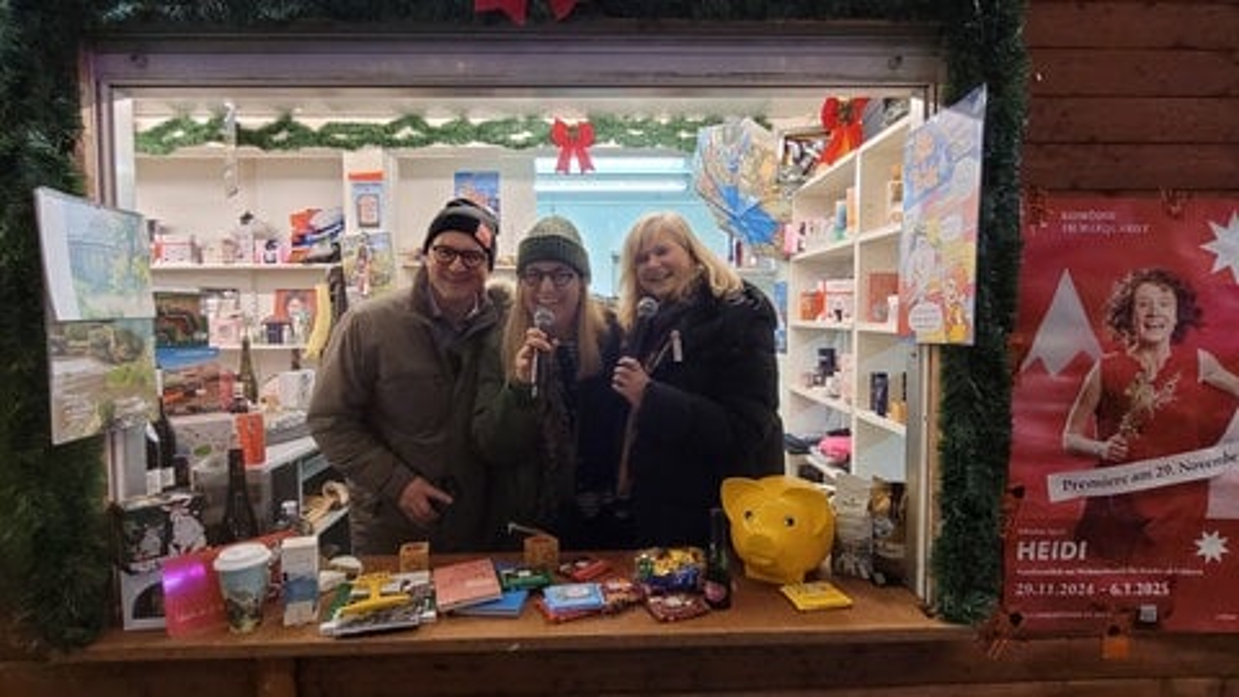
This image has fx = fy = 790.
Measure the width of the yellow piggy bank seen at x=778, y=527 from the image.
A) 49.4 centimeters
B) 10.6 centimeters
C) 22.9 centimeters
C)
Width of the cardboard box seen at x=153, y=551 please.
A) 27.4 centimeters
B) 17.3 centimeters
B)
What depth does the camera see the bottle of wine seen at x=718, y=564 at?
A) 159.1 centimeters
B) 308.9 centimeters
A)
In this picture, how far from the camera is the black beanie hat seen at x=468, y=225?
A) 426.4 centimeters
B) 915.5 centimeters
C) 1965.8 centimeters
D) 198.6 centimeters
D)
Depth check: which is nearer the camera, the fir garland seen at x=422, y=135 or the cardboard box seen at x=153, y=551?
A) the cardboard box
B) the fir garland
A)
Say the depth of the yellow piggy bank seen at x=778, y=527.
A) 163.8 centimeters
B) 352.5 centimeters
A)
